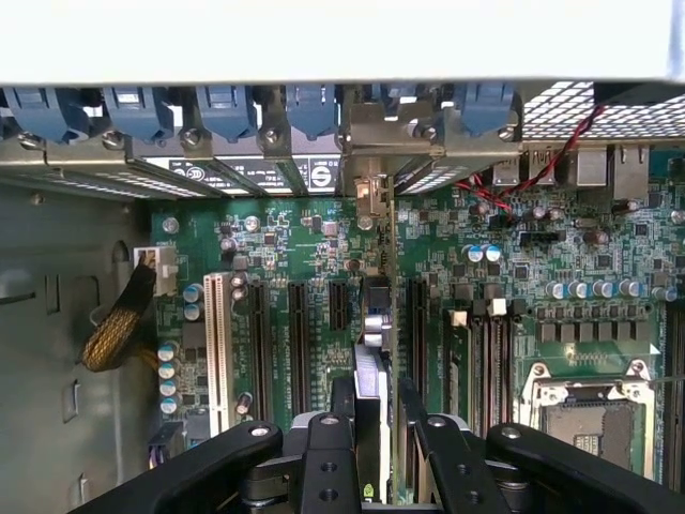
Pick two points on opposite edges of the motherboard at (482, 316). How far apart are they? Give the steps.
Actual span: about 27.5 cm
Endpoints: (157, 316), (668, 316)
Apparent span = 668 - 157 = 511 px
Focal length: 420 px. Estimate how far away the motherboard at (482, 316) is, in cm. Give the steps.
Depth = focal length * actual span / apparent span = 420 * 27.5 / 511 = 22.6 cm
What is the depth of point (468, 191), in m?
0.218
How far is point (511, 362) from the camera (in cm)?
22.4
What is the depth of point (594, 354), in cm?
22.7
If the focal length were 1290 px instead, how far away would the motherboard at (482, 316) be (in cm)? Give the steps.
Depth = focal length * actual span / apparent span = 1290 * 27.5 / 511 = 69.4 cm
